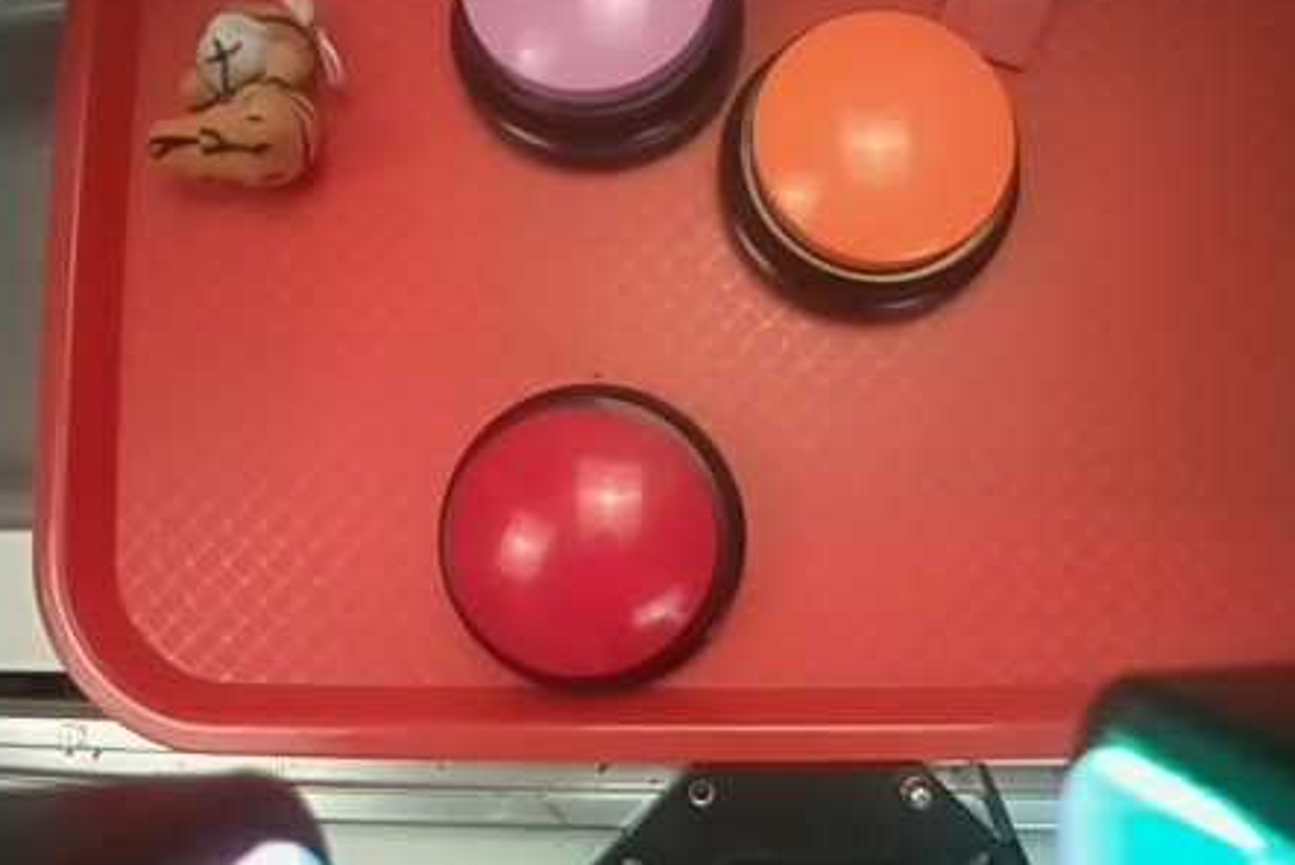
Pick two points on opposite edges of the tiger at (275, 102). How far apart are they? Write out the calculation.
True size ≈ 4.1 cm
Endpoints: (197, 61), (318, 125)
Size in the image = sqrt((318 - 197)^2 + (125 - 61)^2) = 137 px
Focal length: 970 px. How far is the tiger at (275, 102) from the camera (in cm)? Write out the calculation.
Distance = focal length * true size / size in the image = 970 * 4.1 / 137 = 29.0 cm
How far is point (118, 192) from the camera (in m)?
0.295
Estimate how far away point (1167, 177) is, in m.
0.299
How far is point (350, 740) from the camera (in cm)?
27.1
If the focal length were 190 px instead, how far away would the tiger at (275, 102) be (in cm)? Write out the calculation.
Distance = focal length * true size / size in the image = 190 * 4.1 / 137 = 5.7 cm
